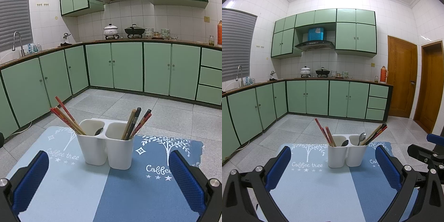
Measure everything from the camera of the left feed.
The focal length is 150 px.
Need depth of the white two-compartment utensil holder @ (107, 147) from the camera. -> Around 0.37 m
Tell me: the blue mat @ (108, 205) or the spot at pixel (198, 148), which is nearer the camera? -> The blue mat @ (108, 205)
How distant is the blue mat @ (108, 205) from the spot at pixel (10, 78)? -> Around 1.51 m
Does the spot at pixel (160, 27) appear deeper in the image than the spot at pixel (188, 82)? -> Yep
Find the depth of the spot at pixel (105, 98). -> Around 2.09 m
Find the depth of the spot at pixel (10, 78). -> Around 1.23 m
Quick one: depth of the spot at pixel (219, 126)? -> Around 1.28 m
Checking: how far is the spot at pixel (156, 137) from my camera right now? -> Around 0.51 m
